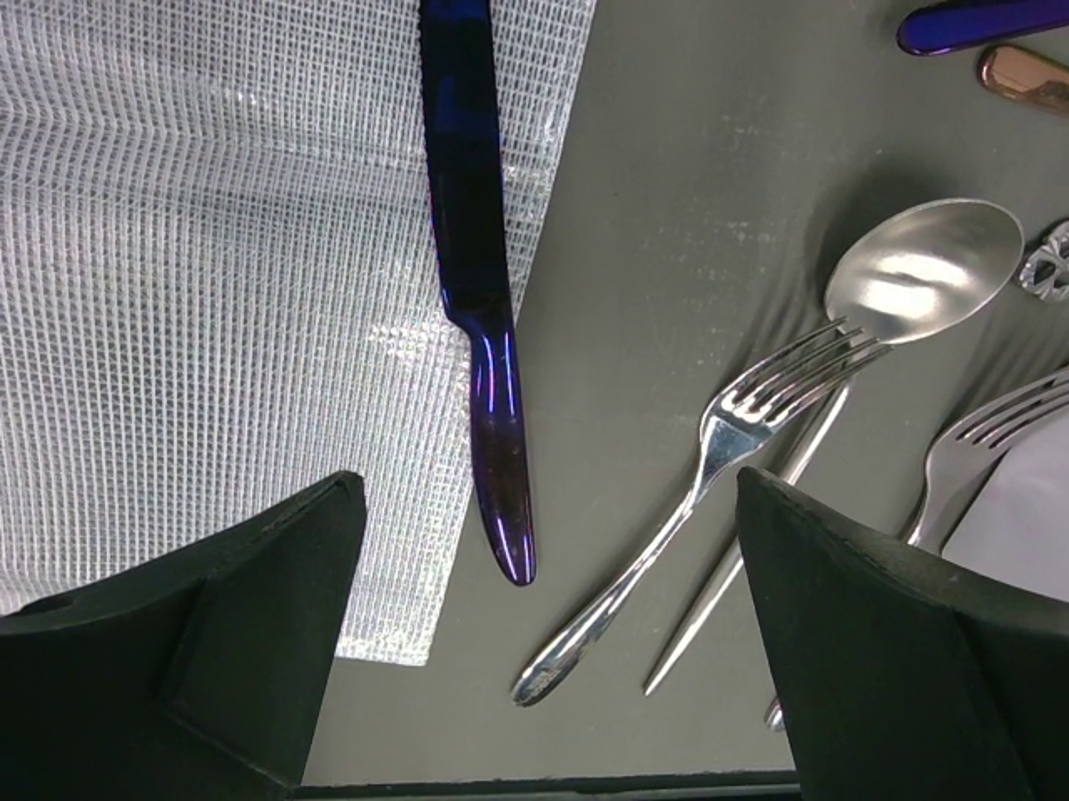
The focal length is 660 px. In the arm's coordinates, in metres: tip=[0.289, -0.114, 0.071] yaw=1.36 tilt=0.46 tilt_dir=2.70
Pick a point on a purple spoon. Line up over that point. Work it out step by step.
Purple spoon: at (947, 25)
Going straight down, the gripper lands at: (527, 391)
Gap right in the image ~ 0.101 m
Gap up in the image ~ 0.097 m
Image right, in the arm's axes = (cos(yaw), sin(yaw)) = (cos(1.36), sin(1.36)) = (0.209, 0.978)
Image up, in the arm's axes = (-sin(yaw), cos(yaw)) = (-0.978, 0.209)
Move = gap right * image right + gap up * image up = 0.101 * (0.209, 0.978) + 0.097 * (-0.978, 0.209) = (-0.074, 0.119) m
Goal = tip + move = (0.289, -0.114) + (-0.074, 0.119) = (0.215, 0.005) m
Length of the move = sqrt((-0.074)**2 + 0.119**2) = 0.140 m
Already lined up (within 0.02 m)? 0.140 >= 0.02, so no
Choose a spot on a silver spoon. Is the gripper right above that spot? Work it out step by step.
Silver spoon: at (932, 262)
Going straight down, the gripper lands at: (527, 391)
Gap right in the image ~ 0.108 m
Gap up in the image ~ 0.041 m
Image right, in the arm's axes = (cos(yaw), sin(yaw)) = (cos(1.36), sin(1.36)) = (0.209, 0.978)
Image up, in the arm's axes = (-sin(yaw), cos(yaw)) = (-0.978, 0.209)
Move = gap right * image right + gap up * image up = 0.108 * (0.209, 0.978) + 0.041 * (-0.978, 0.209) = (-0.018, 0.114) m
Goal = tip + move = (0.289, -0.114) + (-0.018, 0.114) = (0.271, 0.000) m
Length of the move = sqrt((-0.018)**2 + 0.114**2) = 0.115 m
Lined up (within 0.02 m)? 0.115 >= 0.02, so no
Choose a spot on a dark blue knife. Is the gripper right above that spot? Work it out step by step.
Dark blue knife: at (455, 25)
Going straight down, the gripper lands at: (527, 391)
Gap right in the image ~ -0.017 m
Gap up in the image ~ 0.098 m
Image right, in the arm's axes = (cos(yaw), sin(yaw)) = (cos(1.36), sin(1.36)) = (0.209, 0.978)
Image up, in the arm's axes = (-sin(yaw), cos(yaw)) = (-0.978, 0.209)
Move = gap right * image right + gap up * image up = -0.017 * (0.209, 0.978) + 0.098 * (-0.978, 0.209) = (-0.099, 0.004) m
Goal = tip + move = (0.289, -0.114) + (-0.099, 0.004) = (0.190, -0.110) m
Length of the move = sqrt((-0.099)**2 + 0.004**2) = 0.099 m
Lined up (within 0.02 m)? 0.099 >= 0.02, so no
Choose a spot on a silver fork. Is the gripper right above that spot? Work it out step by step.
Silver fork: at (799, 374)
Going straight down, the gripper lands at: (527, 391)
Gap right in the image ~ 0.087 m
Gap up in the image ~ 0.001 m
Image right, in the arm's axes = (cos(yaw), sin(yaw)) = (cos(1.36), sin(1.36)) = (0.209, 0.978)
Image up, in the arm's axes = (-sin(yaw), cos(yaw)) = (-0.978, 0.209)
Move = gap right * image right + gap up * image up = 0.087 * (0.209, 0.978) + 0.001 * (-0.978, 0.209) = (0.017, 0.085) m
Goal = tip + move = (0.289, -0.114) + (0.017, 0.085) = (0.306, -0.029) m
Length of the move = sqrt(0.017**2 + 0.085**2) = 0.087 m
Lined up (within 0.02 m)? 0.087 >= 0.02, so no
